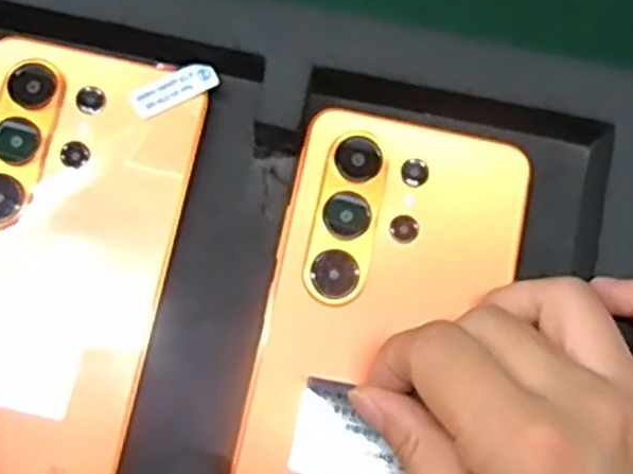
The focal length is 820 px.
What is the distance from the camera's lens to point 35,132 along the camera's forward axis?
272mm

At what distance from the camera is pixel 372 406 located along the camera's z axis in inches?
9.60

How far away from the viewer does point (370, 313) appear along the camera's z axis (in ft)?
0.875

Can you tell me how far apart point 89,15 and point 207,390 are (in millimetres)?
130

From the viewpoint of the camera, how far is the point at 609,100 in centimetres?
26.8

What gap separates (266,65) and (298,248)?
0.062 m

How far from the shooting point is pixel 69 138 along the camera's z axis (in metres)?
0.273

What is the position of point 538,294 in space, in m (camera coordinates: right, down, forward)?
(0.066, 0.017, 0.244)

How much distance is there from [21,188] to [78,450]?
0.088 meters

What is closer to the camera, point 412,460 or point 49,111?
point 412,460

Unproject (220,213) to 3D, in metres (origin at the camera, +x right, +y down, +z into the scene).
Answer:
(-0.033, -0.008, 0.278)

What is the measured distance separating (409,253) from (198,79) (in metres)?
0.094

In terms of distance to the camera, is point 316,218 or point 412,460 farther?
point 316,218

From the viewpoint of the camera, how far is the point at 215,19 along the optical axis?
27.1cm

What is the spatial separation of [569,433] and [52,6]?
0.671 ft

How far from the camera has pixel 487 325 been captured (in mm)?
232

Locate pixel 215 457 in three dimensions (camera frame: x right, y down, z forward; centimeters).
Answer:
(-3.2, 6.9, 25.6)

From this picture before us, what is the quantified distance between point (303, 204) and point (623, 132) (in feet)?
0.351

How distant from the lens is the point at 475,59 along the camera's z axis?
10.64 inches

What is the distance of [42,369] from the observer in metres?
0.261

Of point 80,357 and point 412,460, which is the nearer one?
point 412,460
